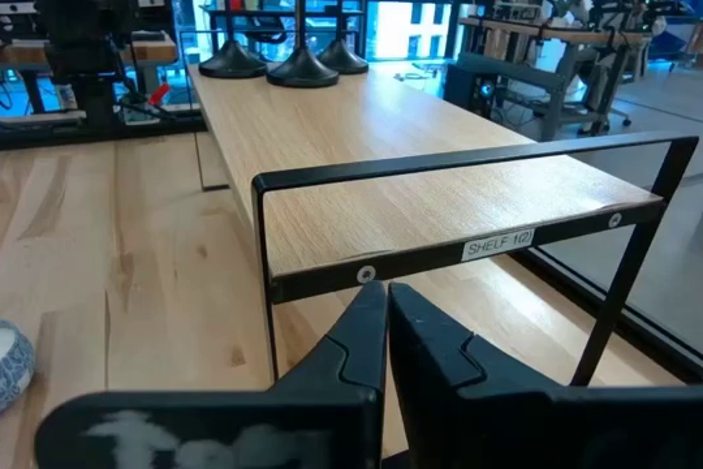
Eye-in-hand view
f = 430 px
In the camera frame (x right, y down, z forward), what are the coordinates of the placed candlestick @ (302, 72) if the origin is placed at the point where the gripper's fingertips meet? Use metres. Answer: [-0.058, -0.167, 0.274]
